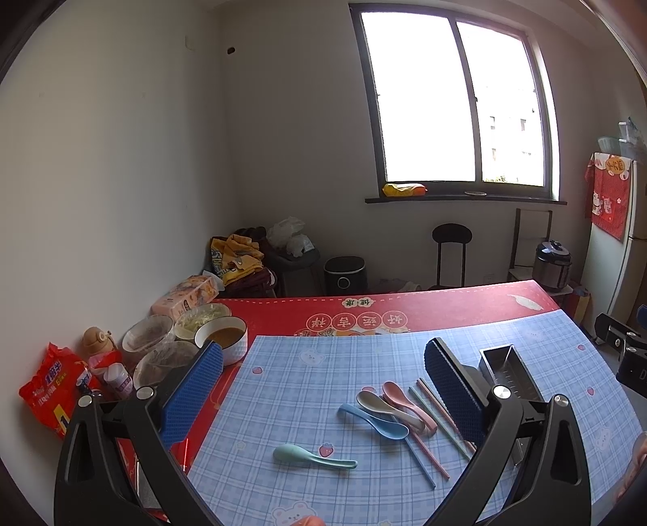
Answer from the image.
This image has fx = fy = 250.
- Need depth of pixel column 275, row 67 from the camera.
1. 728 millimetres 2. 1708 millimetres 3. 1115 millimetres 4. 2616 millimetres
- 3
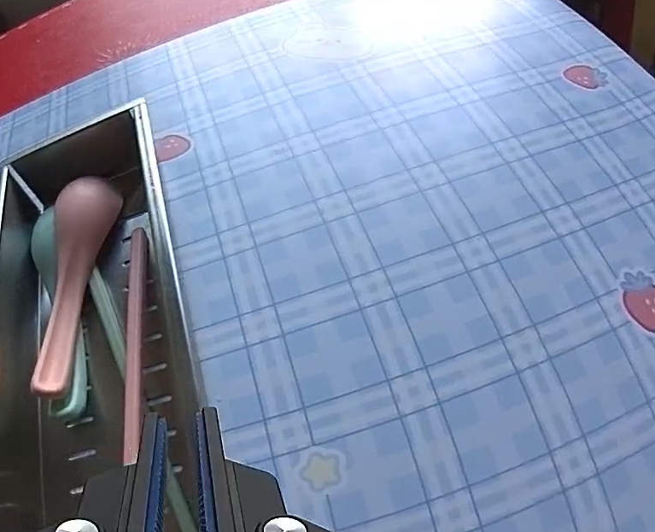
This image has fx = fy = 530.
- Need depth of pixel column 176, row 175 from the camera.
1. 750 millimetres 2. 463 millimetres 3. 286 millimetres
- 3
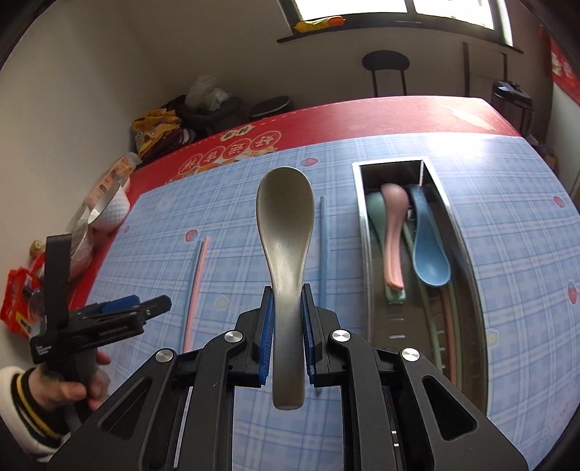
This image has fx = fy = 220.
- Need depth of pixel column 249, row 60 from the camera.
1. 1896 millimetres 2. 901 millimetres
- 2
